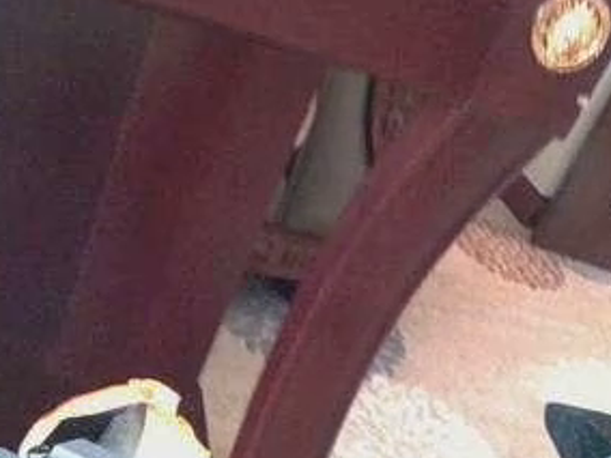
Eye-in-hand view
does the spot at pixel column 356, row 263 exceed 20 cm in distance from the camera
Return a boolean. True
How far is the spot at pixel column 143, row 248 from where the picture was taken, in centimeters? Approximately 93.9 cm.
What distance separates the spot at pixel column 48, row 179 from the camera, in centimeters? It's 82.4 cm away.
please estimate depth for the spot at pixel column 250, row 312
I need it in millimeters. Somewhere near 1430 mm.
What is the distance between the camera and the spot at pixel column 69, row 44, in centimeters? Depth: 74.6 cm.
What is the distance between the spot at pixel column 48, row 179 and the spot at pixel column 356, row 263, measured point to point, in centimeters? Straight line: 39.7 cm.
